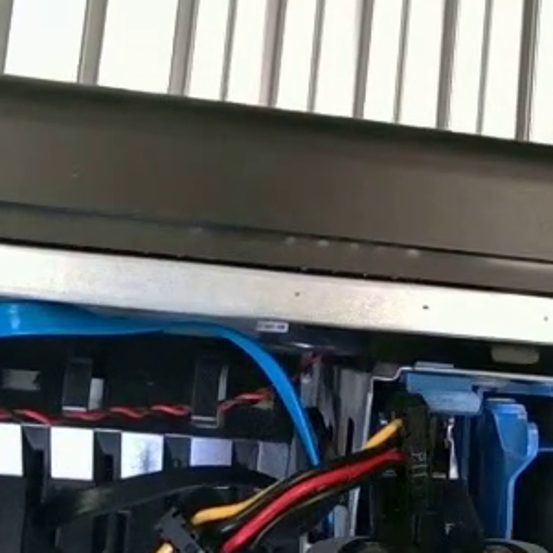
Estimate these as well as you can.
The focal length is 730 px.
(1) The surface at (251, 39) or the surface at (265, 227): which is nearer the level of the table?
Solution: surface at (251, 39)
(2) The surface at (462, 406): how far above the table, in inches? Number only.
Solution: 7
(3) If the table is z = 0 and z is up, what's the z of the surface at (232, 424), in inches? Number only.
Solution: 4
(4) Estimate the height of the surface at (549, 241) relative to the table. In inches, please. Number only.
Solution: 7
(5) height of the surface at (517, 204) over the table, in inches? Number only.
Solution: 7
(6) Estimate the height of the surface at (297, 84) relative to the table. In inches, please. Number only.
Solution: 0
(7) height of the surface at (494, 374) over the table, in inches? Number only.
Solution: 6
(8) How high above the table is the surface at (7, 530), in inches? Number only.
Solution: 4
